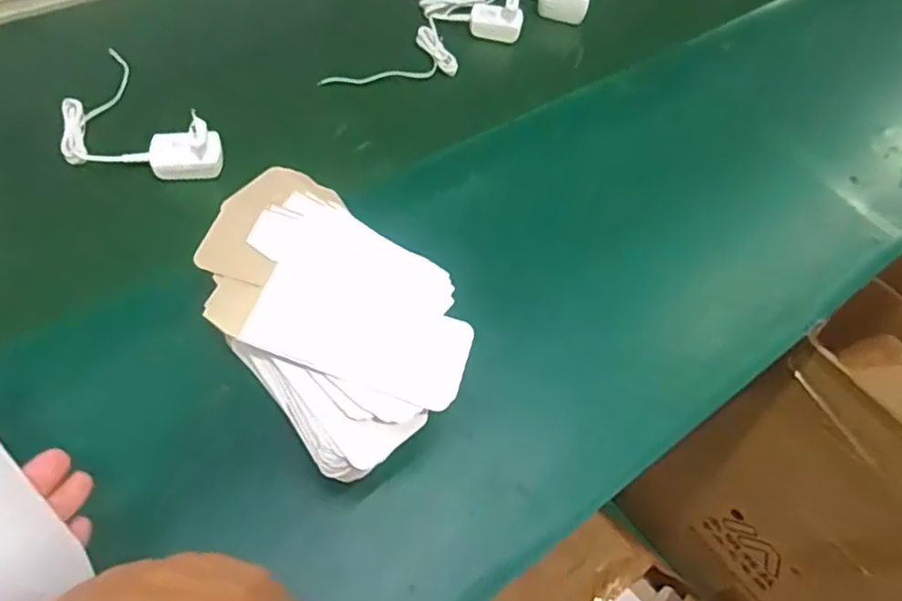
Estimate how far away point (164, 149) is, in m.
0.56
